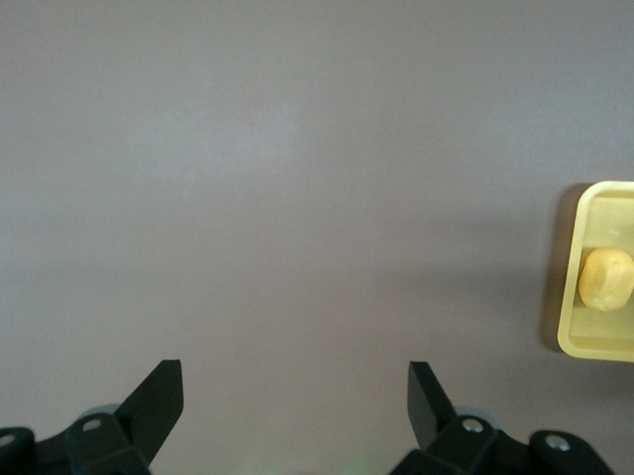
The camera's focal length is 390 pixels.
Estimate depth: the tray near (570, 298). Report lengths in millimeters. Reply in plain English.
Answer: The estimated depth of the tray near (570, 298) from the camera is 567 millimeters.
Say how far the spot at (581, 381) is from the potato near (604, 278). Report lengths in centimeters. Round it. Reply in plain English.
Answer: The estimated distance from the potato near (604, 278) to the spot at (581, 381) is 18 centimeters.
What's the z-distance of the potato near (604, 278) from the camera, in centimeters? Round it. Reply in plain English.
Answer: From where the picture was taken, the potato near (604, 278) is about 54 centimeters away.
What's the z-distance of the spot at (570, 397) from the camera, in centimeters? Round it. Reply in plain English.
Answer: The z-distance from the camera to the spot at (570, 397) is 61 centimeters.
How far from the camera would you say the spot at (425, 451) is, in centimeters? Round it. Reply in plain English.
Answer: The spot at (425, 451) has a depth from the camera of 9 centimeters.
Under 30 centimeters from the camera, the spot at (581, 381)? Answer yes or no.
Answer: No.
